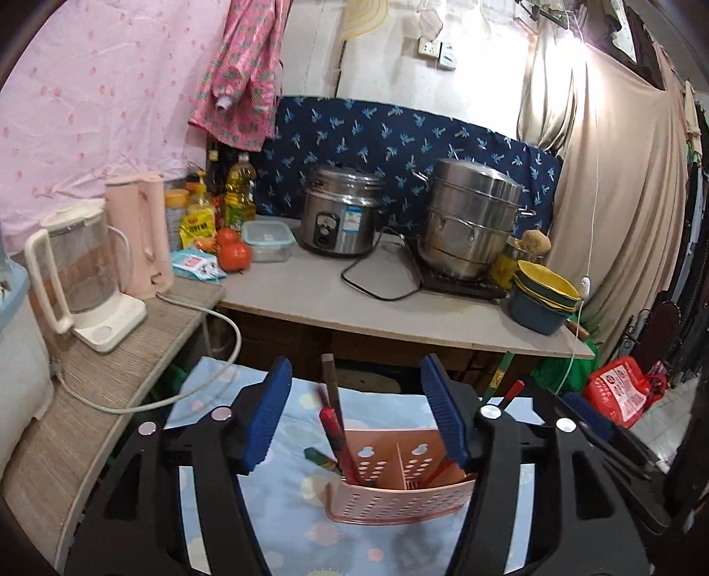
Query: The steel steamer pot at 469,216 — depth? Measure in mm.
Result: 656 mm
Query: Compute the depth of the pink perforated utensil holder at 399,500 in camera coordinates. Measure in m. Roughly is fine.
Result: 0.19 m
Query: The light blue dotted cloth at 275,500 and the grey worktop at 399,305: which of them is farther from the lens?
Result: the grey worktop
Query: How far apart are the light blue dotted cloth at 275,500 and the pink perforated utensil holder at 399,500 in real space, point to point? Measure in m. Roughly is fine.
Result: 0.17 m
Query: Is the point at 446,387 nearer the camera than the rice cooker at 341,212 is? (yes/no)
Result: yes
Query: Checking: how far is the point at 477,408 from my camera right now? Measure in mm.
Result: 78 mm
